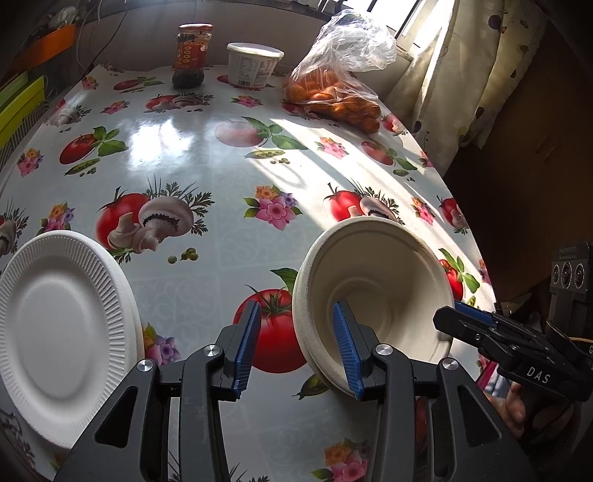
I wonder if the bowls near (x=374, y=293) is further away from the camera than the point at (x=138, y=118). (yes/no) no
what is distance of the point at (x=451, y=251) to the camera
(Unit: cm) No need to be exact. It's 30 centimetres away.
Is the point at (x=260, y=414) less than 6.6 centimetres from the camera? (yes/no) no
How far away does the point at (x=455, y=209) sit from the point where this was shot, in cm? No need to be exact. Its depth is about 35 centimetres.
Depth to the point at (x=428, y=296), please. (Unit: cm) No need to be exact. Its depth is about 16 centimetres.
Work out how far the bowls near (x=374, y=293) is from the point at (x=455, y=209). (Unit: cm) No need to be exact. approx 32 centimetres
